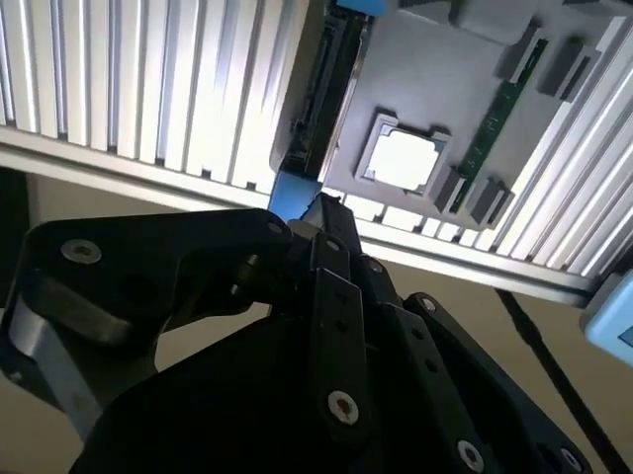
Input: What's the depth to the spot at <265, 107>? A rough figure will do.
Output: It's 12 in away.
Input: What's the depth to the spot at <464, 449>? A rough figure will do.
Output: It's 3 in away.
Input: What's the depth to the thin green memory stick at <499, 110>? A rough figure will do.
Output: It's 11 in away.
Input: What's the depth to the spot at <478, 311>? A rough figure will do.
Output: It's 54 in away.
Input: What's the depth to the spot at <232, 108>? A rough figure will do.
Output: It's 12 in away.
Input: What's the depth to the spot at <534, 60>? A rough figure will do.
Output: It's 11 in away.
